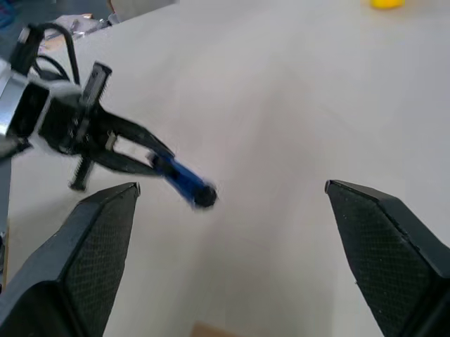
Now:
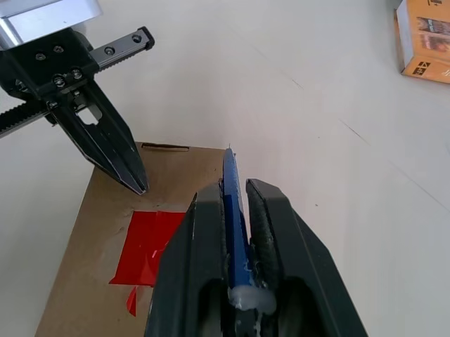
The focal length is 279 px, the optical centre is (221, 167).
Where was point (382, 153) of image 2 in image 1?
out of view
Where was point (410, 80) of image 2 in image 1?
out of view
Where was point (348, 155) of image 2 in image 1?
out of view
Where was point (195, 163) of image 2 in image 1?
out of view
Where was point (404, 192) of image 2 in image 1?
out of view
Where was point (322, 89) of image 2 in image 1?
out of view
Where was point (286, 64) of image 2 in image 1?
[426, 171]
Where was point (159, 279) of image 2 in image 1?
on the gripper
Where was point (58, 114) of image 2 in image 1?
moved
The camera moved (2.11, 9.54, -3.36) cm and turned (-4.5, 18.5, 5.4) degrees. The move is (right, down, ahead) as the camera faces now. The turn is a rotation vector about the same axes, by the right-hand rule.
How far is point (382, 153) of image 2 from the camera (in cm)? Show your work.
Same point in image 1: out of view, so can't triangulate
Depth: about 28.6 cm
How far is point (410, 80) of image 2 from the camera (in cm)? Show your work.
Same point in image 1: out of view, so can't triangulate
Depth: about 34.7 cm
